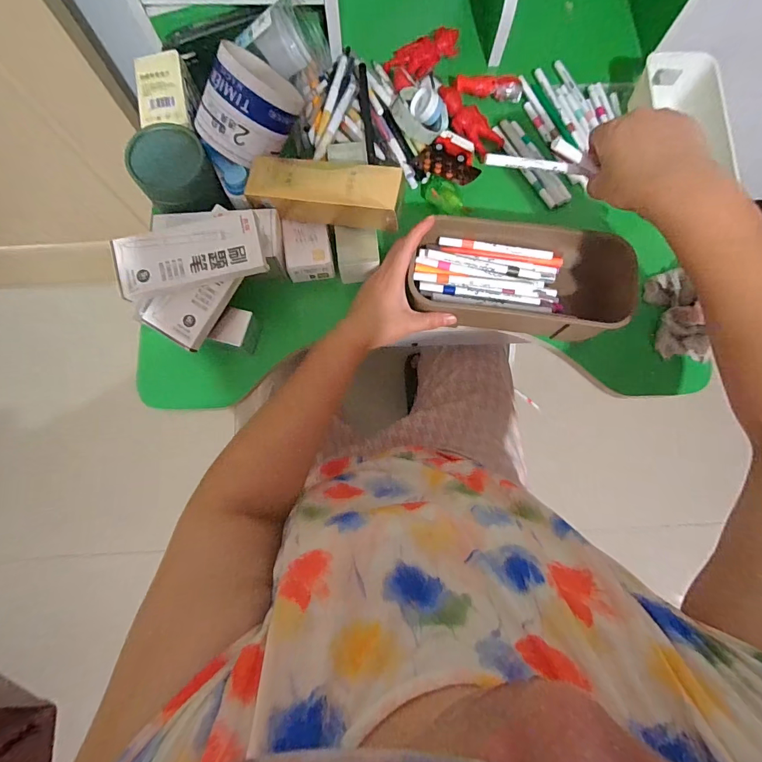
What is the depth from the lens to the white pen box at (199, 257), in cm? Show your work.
Edges: (115, 272), (259, 239)
Actual span across the view ~ 15.7 cm
Apparent span = sqrt((259 - 115)**2 + (272 - 239)**2) = 148 px
Focal length ~ 400 px
Distance = focal length * actual span / apparent span = 400 * 15.7 / 148 = 42.4 cm
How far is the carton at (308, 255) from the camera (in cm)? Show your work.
Edges: (308, 223), (308, 282)
Actual span across the view ~ 7.1 cm
Apparent span = 282 - 223 = 59 px
Distance = focal length * actual span / apparent span = 400 * 7.1 / 59 = 48.1 cm
